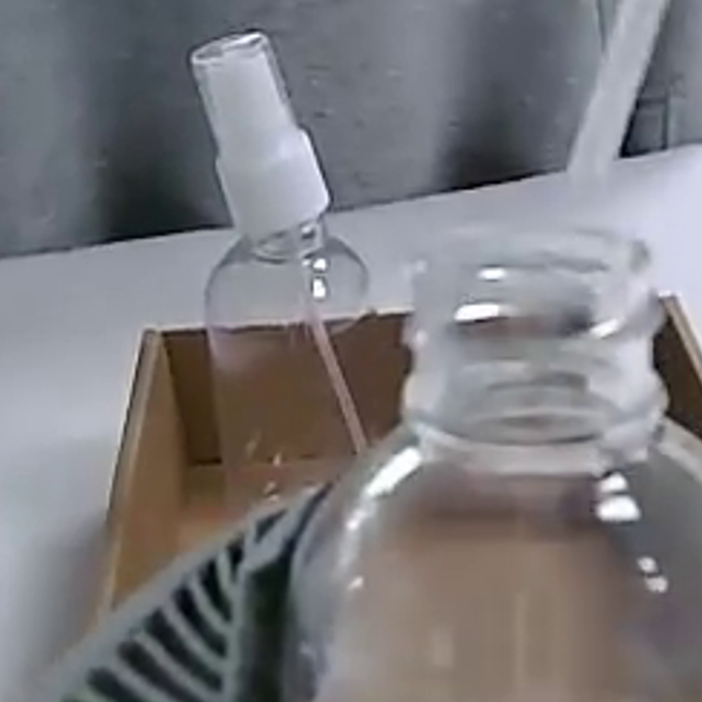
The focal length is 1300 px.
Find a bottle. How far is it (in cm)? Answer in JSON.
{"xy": [286, 297], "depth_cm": 31.2}
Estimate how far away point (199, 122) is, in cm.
48.1
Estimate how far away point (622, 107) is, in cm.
53.1
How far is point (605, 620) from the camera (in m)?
0.10
